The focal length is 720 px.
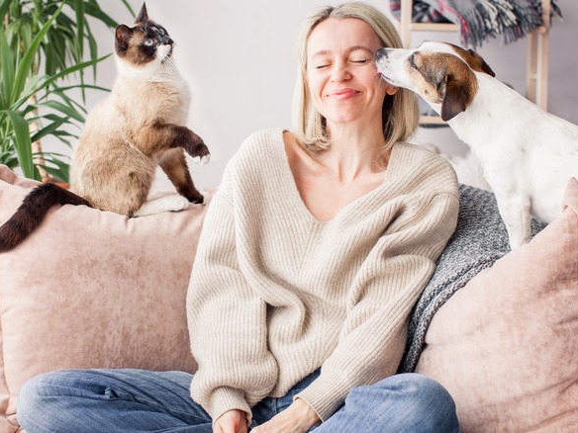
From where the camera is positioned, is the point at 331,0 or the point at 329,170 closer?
the point at 329,170

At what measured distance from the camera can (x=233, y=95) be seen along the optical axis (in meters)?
2.74

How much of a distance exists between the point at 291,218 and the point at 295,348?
0.27 m

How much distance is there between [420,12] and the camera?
258cm

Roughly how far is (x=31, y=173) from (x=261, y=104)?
1.17 m

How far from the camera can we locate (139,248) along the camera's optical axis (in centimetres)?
156

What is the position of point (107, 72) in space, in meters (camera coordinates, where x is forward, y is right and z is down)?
(2.65, -0.67, -0.53)

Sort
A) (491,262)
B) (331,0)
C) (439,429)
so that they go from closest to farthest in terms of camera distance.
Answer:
(439,429) → (491,262) → (331,0)

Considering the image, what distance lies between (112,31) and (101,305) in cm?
144

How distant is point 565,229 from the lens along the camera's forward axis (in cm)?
119

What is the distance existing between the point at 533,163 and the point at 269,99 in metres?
1.56

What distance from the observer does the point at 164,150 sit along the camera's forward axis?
162 cm

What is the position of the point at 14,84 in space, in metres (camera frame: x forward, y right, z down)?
(1.85, -0.72, -0.34)

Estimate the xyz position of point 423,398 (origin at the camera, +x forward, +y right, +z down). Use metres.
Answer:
(1.14, 0.21, 0.29)

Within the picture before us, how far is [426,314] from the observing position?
1376mm

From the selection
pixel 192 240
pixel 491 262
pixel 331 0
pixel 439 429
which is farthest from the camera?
pixel 331 0

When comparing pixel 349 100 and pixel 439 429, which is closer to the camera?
pixel 439 429

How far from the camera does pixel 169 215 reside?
1.64 m

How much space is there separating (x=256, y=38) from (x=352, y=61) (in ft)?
4.10

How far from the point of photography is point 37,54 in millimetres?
2446

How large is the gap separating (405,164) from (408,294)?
30 centimetres

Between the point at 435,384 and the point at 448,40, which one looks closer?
the point at 435,384

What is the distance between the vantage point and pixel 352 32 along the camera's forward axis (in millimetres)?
1533
